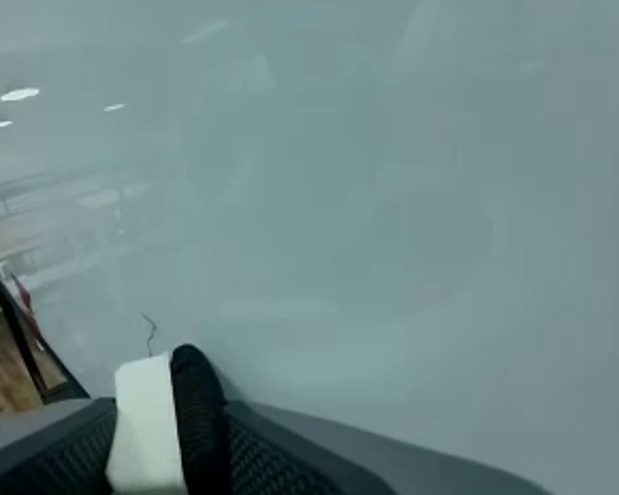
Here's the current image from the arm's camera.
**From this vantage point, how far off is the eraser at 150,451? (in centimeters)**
7.9 cm

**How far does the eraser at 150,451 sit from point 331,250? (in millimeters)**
79 mm

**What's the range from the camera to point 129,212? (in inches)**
5.0 in

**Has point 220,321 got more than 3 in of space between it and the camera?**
yes

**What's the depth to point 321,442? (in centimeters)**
7.2 cm

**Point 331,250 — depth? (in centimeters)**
8.6 cm

